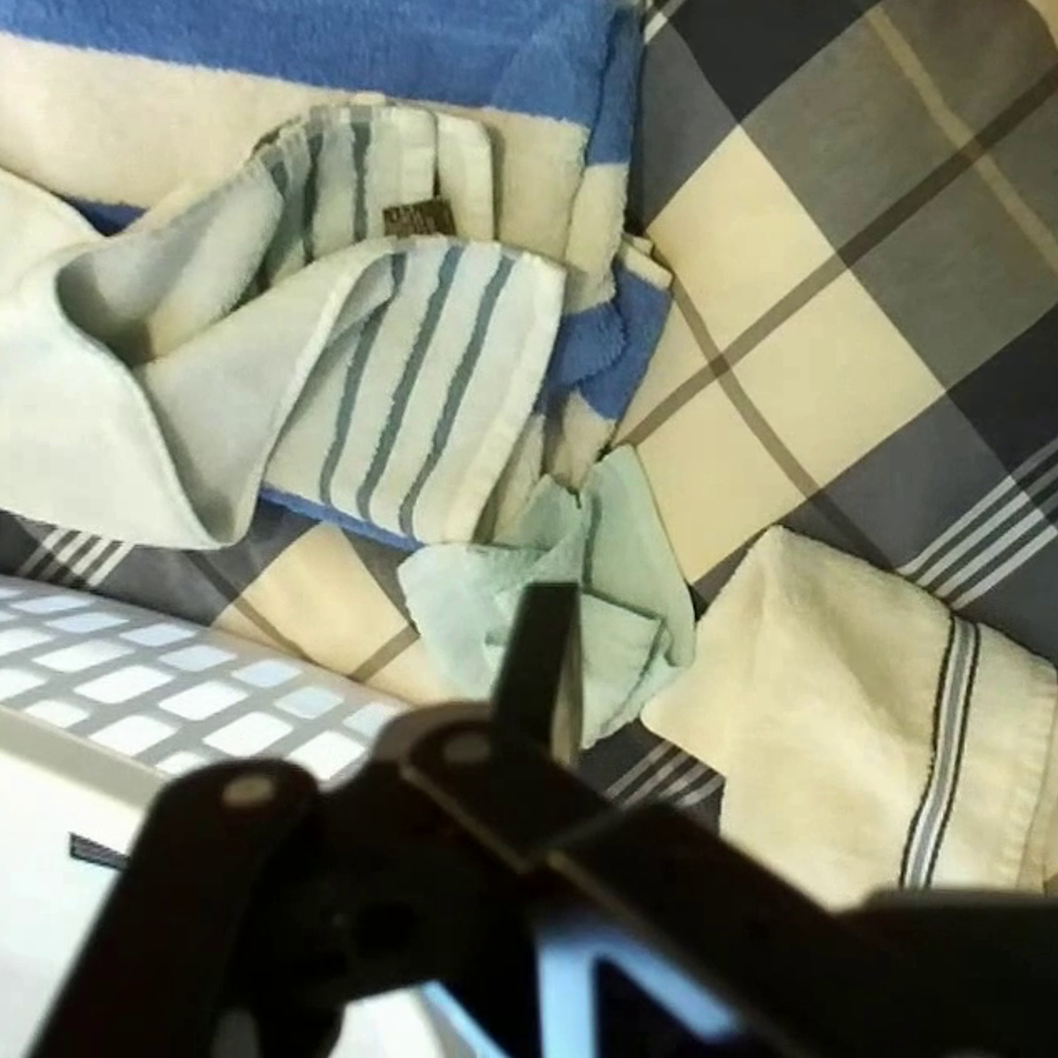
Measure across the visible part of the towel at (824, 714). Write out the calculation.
Physical size ~ 20.0 cm
Edges: (698, 635), (1043, 851)
Size in pixels = sqrt((1043 - 698)**2 + (851 - 635)**2) = 407 px
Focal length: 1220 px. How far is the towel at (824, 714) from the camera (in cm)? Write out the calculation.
Depth = focal length * physical size / size in pixels = 1220 * 20.0 / 407 = 60.0 cm
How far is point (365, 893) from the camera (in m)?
0.111
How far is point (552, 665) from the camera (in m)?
0.133
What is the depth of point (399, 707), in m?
0.677
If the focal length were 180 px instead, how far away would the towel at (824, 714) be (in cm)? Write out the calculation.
Depth = focal length * physical size / size in pixels = 180 * 20.0 / 407 = 8.8 cm
